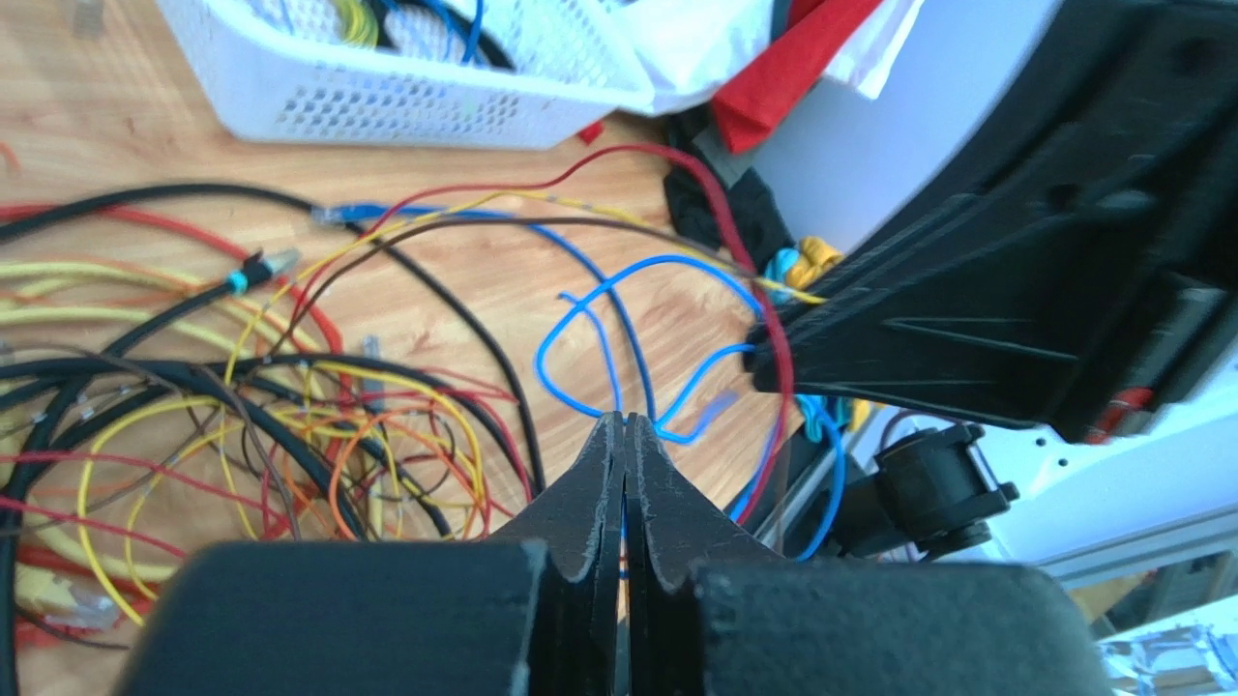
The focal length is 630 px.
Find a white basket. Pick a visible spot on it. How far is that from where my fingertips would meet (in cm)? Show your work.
Where the fingertips would meet: at (624, 434), depth ≈ 14.9 cm
White basket: at (298, 88), depth ≈ 32.8 cm
Forward = object depth - fingertip depth = 32.8 - 14.9 = 17.9 cm
Right of the fingertips ≈ -17.3 cm
Down from the fingertips ≈ -15.9 cm
Straight-line distance = √(forward² + right² + down²) = √(17.9² + (-17.3)² + (-15.9)²) = 29.5 cm
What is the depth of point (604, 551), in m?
0.074
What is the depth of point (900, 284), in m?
0.153
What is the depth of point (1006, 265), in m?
0.151
